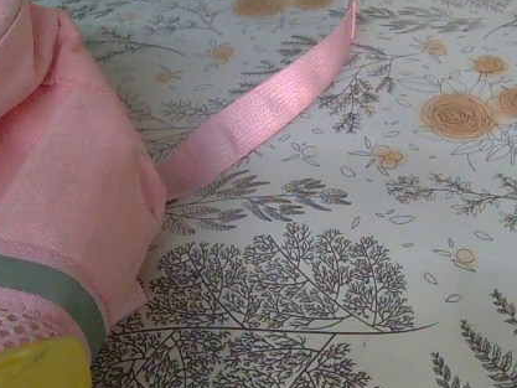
The approach depth from the fingertips to the pink bag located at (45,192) is about 63 millimeters.
For a straight-on approach to the pink bag, shift the end effector 87 millimeters left and 3 millimeters up.
